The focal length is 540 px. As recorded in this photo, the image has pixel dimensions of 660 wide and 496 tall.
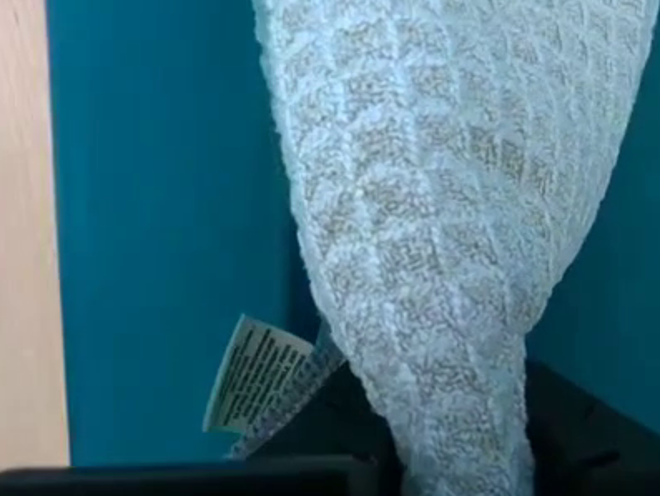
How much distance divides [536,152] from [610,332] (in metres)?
0.065

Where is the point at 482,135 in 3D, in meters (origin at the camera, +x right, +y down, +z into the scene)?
(0.021, -0.015, 0.071)

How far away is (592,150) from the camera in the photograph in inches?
3.36

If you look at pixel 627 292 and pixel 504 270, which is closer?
pixel 504 270

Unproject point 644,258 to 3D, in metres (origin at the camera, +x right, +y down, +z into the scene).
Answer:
(0.072, 0.002, 0.116)

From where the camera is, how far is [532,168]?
0.076 m

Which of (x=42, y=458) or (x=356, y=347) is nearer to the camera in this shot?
(x=356, y=347)

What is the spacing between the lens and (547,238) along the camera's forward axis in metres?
0.078

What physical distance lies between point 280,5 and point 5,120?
4.07 inches

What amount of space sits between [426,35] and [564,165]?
3.0 cm

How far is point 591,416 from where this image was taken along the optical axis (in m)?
0.065

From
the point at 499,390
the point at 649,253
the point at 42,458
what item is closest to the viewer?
the point at 499,390

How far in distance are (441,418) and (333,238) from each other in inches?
1.06

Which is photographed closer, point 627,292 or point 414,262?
point 414,262

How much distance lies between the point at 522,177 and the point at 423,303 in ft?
0.080

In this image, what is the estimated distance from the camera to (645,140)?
11.2cm

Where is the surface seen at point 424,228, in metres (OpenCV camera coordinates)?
(0.012, -0.002, 0.068)

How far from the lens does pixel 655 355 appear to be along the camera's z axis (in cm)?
11.8

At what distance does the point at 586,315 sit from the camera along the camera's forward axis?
12.0 cm

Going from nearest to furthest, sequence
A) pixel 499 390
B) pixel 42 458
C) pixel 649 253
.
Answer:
pixel 499 390 → pixel 649 253 → pixel 42 458

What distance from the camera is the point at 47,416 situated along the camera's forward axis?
6.28 inches

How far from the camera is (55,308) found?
153 mm

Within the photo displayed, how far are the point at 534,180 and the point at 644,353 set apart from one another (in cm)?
7.0
